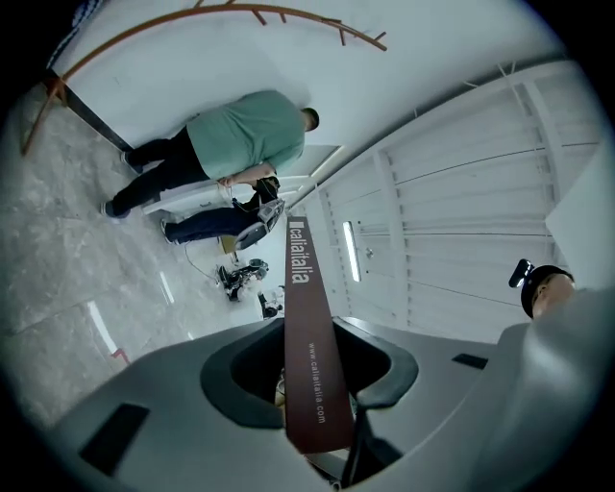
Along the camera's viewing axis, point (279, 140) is 0.77m out.
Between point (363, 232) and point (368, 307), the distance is 1.72m.
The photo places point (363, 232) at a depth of 2.59m.
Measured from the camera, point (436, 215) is 1.33m away.
